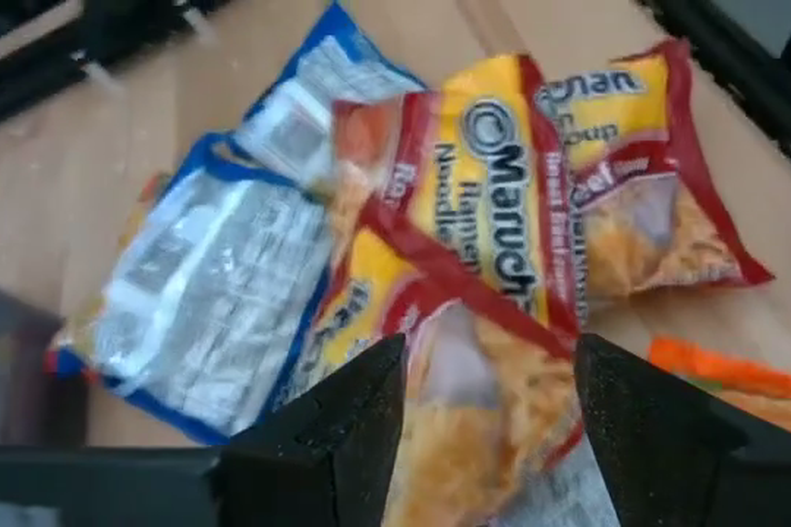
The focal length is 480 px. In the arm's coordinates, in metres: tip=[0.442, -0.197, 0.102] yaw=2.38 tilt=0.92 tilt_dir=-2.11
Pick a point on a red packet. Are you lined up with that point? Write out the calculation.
Red packet: pixel (478, 395)
Spot straight below the gripper: (509, 385)
Offset right in the picture ≈ -0.009 m
Offset up in the picture ≈ -0.003 m
Picture right, in the arm's axes = (cos(yaw), sin(yaw)) = (cos(2.38), sin(2.38)) = (-0.724, 0.690)
Picture up, in the arm's axes = (-sin(yaw), cos(yaw)) = (-0.690, -0.724)
Move = offset right × picture right + offset up × picture up = -0.009 × (-0.724, 0.690) + (-0.003) × (-0.690, -0.724) = (0.009, -0.004) m
Goal = tip + move = (0.442, -0.197) + (0.009, -0.004) = (0.451, -0.201) m
Length of the move = √(0.009² + (-0.004)²) = 0.010 m
Lined up (within 0.02 m)? 0.010 < 0.02, so yes
